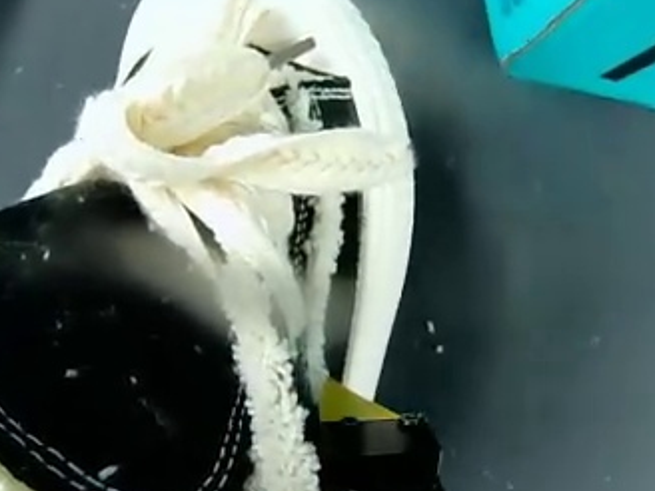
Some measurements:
is the spot at (124, 26) closer than 16 inches to the camera
Answer yes or no.
yes
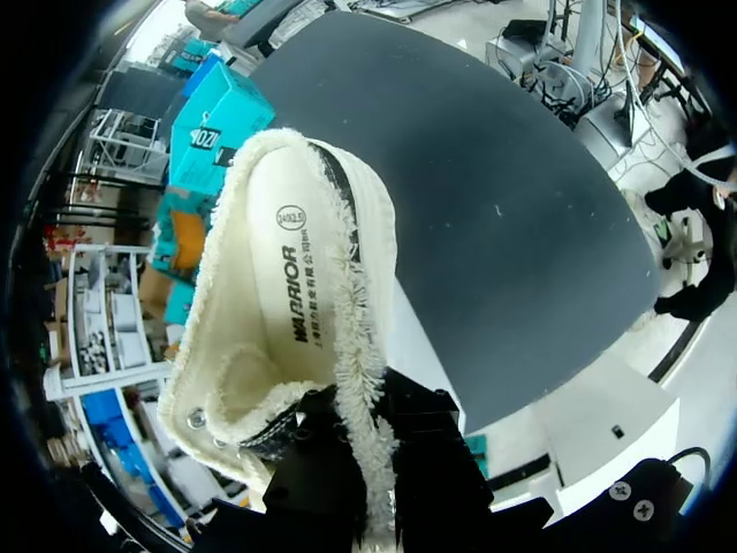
is the spot at (434, 90) closer than 5 inches to the camera
Answer yes or no.
no
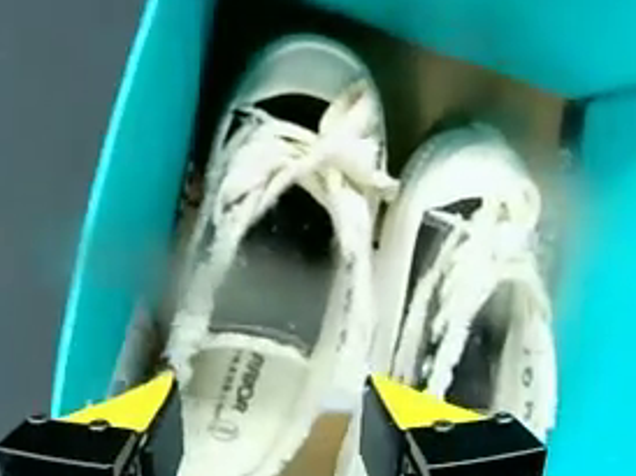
is the spot at (618, 377) closer than 3.9 inches to the camera
Answer yes or no.
no
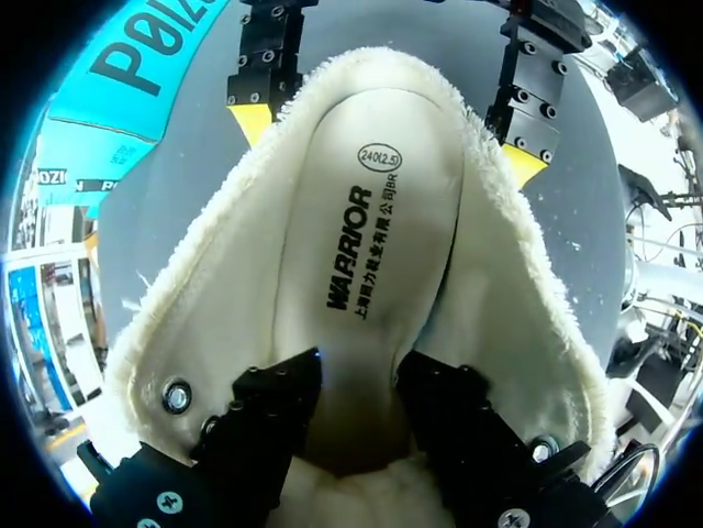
is the insole @ (363, 220) closer than 1 inch to the camera
Answer yes or no.
no
